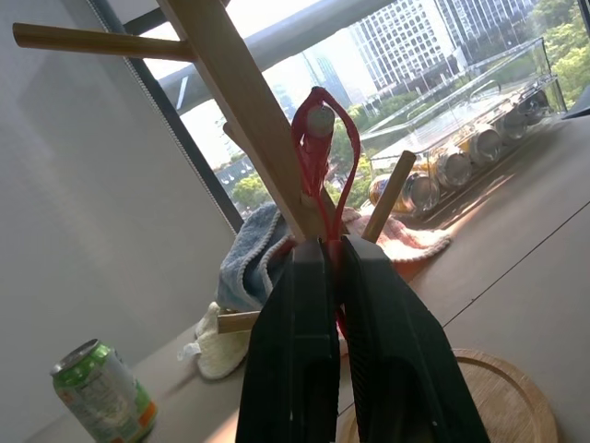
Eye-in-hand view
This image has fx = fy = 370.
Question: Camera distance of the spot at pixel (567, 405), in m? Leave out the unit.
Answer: 0.193

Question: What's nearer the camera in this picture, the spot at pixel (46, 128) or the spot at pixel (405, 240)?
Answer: spot at pixel (405, 240)

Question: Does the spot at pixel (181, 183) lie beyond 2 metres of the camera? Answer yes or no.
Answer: no

